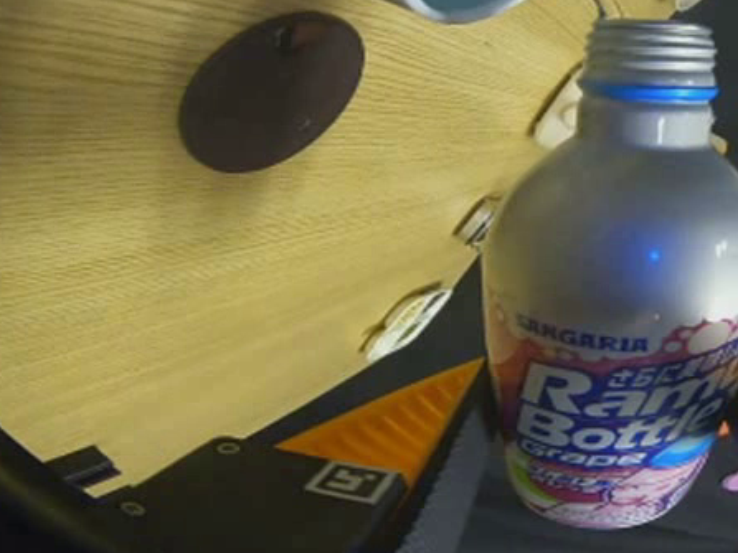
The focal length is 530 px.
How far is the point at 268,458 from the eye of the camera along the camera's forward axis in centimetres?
10.4

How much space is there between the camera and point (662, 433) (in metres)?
0.110

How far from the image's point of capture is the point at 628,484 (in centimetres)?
12.6

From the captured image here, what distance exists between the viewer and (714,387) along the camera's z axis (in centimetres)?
10.2

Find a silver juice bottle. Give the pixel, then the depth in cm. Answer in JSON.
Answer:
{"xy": [629, 268], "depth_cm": 8.8}

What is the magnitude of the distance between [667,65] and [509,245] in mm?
52

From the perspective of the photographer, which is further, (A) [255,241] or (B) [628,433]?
(A) [255,241]

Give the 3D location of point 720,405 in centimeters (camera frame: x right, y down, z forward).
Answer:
(8.2, 4.3, 11.0)

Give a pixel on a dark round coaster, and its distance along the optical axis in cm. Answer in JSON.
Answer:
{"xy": [269, 91], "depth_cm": 22.7}

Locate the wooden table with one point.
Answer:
[22, 220]

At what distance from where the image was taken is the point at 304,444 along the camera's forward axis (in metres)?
0.120

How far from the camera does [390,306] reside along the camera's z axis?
0.524 metres

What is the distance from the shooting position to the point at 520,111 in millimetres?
421

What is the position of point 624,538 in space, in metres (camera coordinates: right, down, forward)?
(0.379, 0.586, 0.791)

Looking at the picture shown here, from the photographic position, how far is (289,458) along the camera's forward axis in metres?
0.104

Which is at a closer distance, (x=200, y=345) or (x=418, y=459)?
(x=418, y=459)

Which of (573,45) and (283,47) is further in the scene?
(573,45)

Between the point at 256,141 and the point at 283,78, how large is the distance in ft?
0.120

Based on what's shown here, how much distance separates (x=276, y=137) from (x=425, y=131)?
12.9 cm

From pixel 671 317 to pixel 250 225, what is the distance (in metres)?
0.241
